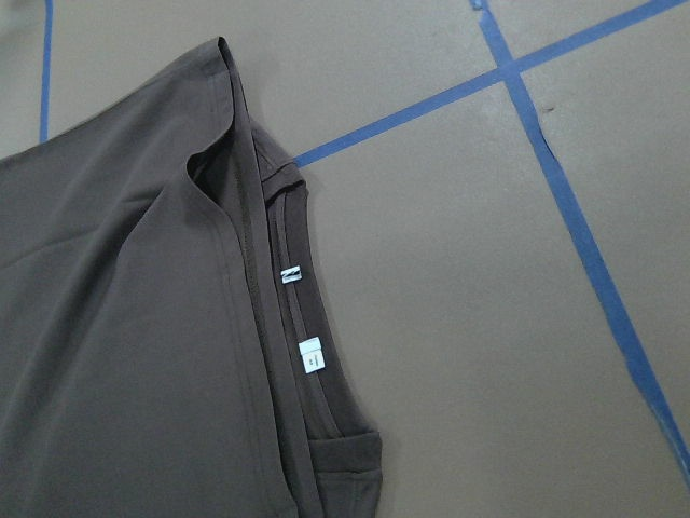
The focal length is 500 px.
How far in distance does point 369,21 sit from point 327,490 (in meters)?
0.317

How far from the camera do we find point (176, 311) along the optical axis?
0.347 m

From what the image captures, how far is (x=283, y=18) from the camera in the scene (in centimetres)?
40.2

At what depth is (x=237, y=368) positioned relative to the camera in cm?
31.4

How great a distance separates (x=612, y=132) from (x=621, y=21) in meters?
0.075

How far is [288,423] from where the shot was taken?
28.9cm

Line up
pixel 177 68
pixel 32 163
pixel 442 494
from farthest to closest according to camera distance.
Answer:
pixel 32 163 → pixel 177 68 → pixel 442 494

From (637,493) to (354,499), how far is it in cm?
13.4

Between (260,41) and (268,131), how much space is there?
0.089 meters

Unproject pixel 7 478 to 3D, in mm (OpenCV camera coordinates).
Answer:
(-244, 159, 356)

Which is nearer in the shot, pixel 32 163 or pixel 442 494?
pixel 442 494

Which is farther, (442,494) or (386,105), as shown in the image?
(386,105)

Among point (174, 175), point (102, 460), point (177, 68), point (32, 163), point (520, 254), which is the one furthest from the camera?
point (32, 163)

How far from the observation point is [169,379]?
0.331 meters

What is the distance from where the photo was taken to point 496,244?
279 millimetres

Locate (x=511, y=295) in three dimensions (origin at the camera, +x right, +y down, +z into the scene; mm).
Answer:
(89, 20, 268)

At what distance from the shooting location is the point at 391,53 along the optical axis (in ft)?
1.147

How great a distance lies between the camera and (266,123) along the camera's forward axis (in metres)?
0.374

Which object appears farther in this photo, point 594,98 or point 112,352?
point 112,352

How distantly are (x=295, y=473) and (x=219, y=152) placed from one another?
0.233 m

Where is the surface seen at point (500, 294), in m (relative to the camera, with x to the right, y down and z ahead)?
(0.084, 0.020, 0.270)

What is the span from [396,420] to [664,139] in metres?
0.207

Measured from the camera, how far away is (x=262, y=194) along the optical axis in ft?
1.140
